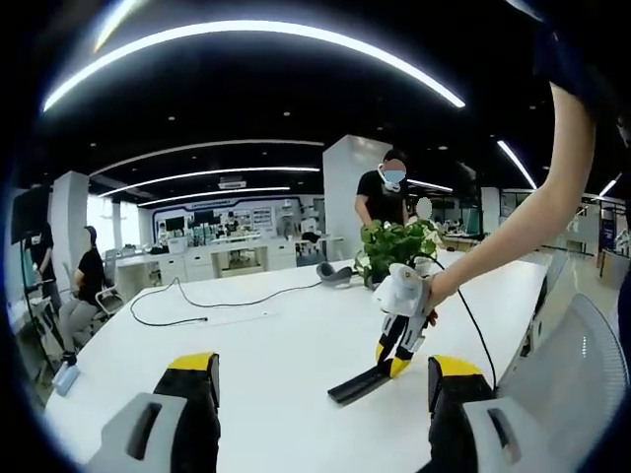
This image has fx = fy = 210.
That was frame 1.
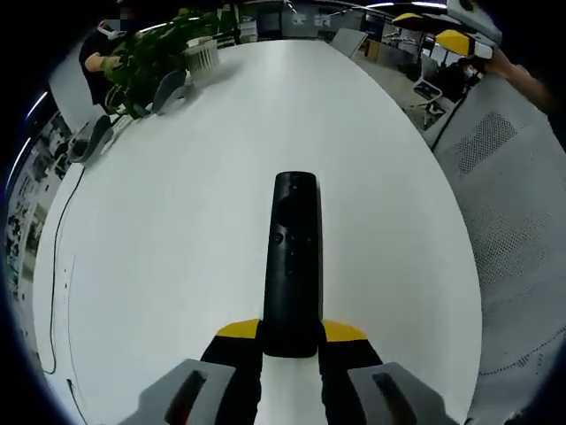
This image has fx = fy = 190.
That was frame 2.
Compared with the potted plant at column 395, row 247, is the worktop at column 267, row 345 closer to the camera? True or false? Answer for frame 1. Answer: True.
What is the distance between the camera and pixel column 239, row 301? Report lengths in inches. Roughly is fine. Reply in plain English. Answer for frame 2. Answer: The picture puts pixel column 239, row 301 at a depth of 5 in.
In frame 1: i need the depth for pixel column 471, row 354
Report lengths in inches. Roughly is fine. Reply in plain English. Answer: Looking through the camera, pixel column 471, row 354 is about 13 in away.
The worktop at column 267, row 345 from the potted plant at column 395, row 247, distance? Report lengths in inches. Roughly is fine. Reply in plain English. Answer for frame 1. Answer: Between the worktop at column 267, row 345 and the potted plant at column 395, row 247, the distance is 21 in.
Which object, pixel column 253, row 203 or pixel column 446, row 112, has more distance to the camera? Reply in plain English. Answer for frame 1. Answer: Comparing pixel column 253, row 203 with pixel column 446, row 112, the object at greater depth is pixel column 253, row 203.
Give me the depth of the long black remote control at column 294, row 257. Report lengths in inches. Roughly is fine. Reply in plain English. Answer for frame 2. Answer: The long black remote control at column 294, row 257 sits 5 in from the camera.
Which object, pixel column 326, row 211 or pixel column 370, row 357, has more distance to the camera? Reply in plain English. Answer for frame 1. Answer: Between pixel column 326, row 211 and pixel column 370, row 357, the greater distance from the camera belongs to pixel column 326, row 211.
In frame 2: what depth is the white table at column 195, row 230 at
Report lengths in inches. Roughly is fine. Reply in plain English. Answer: Seen from the camera, the white table at column 195, row 230 lies at a depth of 6 in.
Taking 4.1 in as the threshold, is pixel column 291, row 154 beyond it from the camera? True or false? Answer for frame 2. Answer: True.
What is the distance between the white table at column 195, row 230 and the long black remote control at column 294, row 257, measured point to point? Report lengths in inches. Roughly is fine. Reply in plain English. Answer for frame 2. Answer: Measured point to point, the white table at column 195, row 230 and the long black remote control at column 294, row 257 are 4 in apart.
